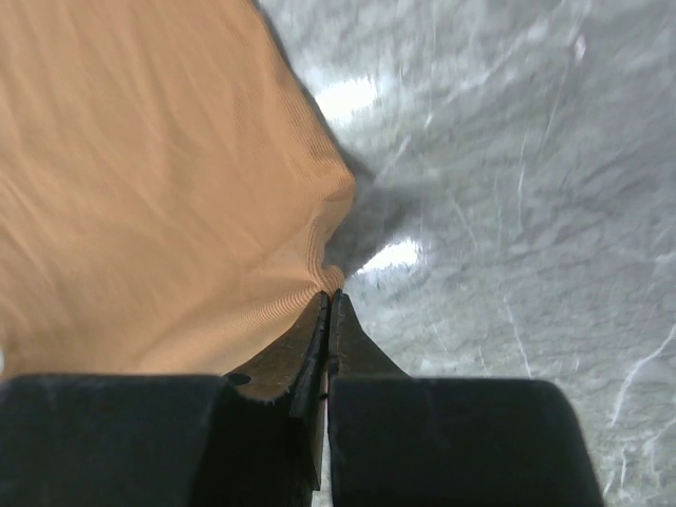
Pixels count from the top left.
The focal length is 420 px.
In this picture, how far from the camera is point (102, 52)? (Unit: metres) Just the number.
0.248
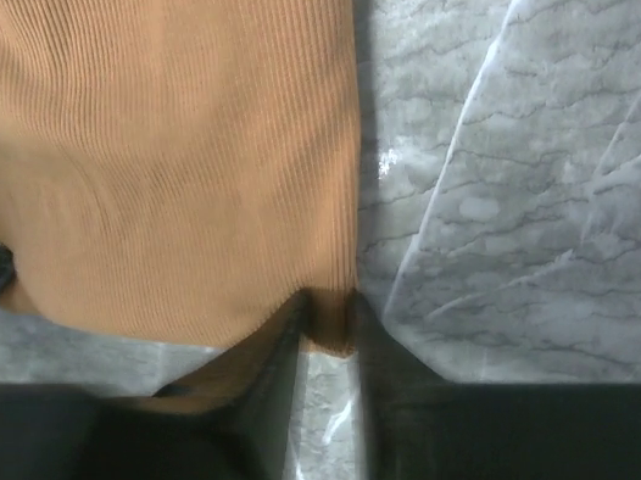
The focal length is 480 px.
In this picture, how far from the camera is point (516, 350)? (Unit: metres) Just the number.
0.139
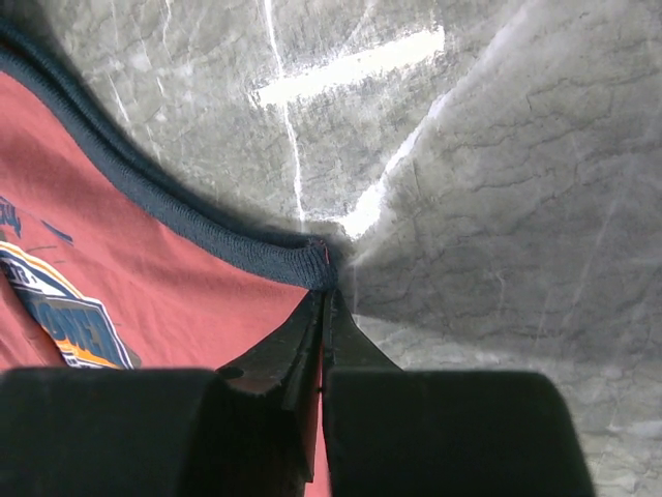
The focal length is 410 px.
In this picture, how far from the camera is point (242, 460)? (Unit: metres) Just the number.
0.041
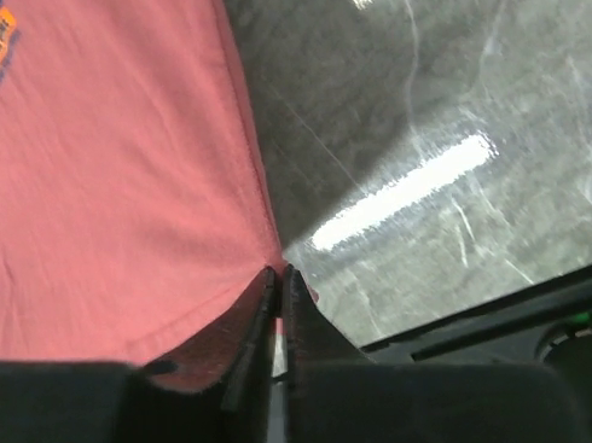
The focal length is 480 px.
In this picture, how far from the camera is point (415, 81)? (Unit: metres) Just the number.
0.215
